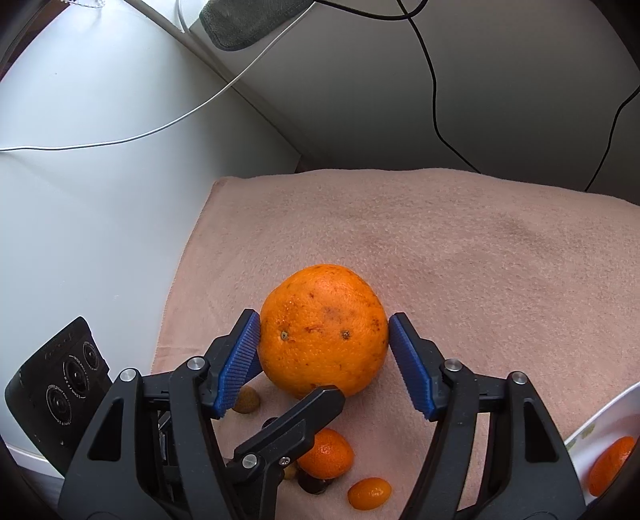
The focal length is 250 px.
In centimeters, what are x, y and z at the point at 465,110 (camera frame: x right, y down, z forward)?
(15.6, -15.5, 20.1)

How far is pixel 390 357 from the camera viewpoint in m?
0.133

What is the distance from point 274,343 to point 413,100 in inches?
10.69

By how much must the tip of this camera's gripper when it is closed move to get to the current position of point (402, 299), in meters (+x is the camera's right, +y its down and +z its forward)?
(0.047, -0.009, 0.012)

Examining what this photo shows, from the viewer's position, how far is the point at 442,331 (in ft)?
0.402

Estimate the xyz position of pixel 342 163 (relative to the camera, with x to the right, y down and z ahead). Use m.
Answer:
(0.037, -0.155, 0.409)

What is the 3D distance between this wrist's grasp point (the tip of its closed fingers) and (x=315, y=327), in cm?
2.5

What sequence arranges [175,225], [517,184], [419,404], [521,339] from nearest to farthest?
[419,404] < [521,339] < [517,184] < [175,225]

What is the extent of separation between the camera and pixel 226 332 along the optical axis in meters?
0.208

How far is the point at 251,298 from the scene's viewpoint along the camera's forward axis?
20.5 centimetres

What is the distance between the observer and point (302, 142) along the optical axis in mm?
389

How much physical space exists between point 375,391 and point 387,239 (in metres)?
0.097

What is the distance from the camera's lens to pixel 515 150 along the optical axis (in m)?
0.211

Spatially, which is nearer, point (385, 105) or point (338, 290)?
point (338, 290)

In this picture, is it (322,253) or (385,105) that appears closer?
(322,253)

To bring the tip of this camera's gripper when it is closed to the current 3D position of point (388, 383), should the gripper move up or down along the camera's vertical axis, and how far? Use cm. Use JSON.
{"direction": "down", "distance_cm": 4.1}

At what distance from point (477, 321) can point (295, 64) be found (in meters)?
0.308

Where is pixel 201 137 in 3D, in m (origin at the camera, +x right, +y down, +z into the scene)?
(-0.161, -0.154, 0.276)

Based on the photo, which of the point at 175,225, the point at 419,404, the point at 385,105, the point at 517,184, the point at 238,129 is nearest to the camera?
the point at 419,404

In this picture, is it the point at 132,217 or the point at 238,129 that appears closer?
the point at 132,217

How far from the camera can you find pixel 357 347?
0.334 ft

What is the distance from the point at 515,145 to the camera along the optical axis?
205 millimetres

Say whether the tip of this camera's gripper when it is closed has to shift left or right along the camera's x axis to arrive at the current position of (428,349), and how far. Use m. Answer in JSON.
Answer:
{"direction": "right", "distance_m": 0.039}

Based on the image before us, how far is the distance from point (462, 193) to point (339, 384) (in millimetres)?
137

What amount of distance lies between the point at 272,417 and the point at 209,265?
6.77 inches

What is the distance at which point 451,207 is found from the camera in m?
0.142

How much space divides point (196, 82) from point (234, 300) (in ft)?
0.957
